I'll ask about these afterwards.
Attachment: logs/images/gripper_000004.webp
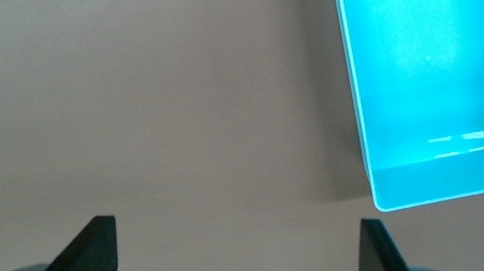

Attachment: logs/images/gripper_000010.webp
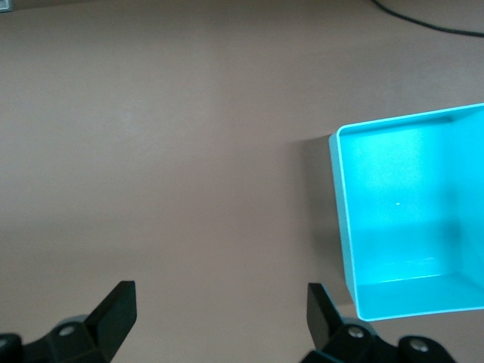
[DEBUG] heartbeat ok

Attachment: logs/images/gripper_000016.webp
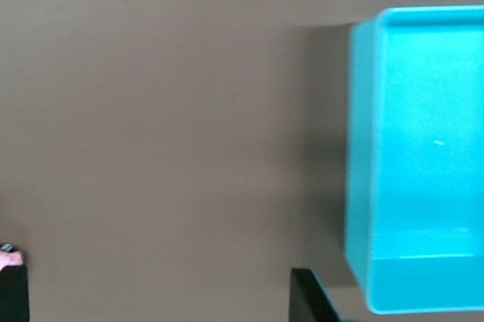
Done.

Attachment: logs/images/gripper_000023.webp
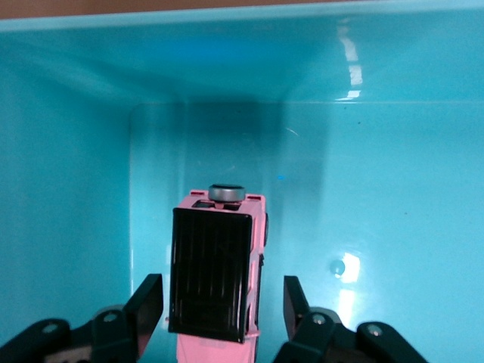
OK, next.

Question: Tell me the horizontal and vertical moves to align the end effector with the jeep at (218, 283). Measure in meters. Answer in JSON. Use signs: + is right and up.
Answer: {"right_m": -0.002, "up_m": 0.011}

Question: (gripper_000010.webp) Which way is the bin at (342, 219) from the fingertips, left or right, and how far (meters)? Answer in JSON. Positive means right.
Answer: {"right_m": 0.187}

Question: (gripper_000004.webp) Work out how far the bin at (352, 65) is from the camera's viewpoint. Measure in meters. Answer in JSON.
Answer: {"answer_m": 0.491}

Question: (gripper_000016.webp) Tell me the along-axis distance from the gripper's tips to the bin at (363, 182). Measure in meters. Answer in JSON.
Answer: {"answer_m": 0.323}

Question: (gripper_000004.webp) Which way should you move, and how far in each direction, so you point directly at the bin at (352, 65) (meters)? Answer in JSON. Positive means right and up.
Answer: {"right_m": 0.112, "up_m": 0.034}

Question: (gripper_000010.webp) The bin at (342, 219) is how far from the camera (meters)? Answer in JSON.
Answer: {"answer_m": 0.513}

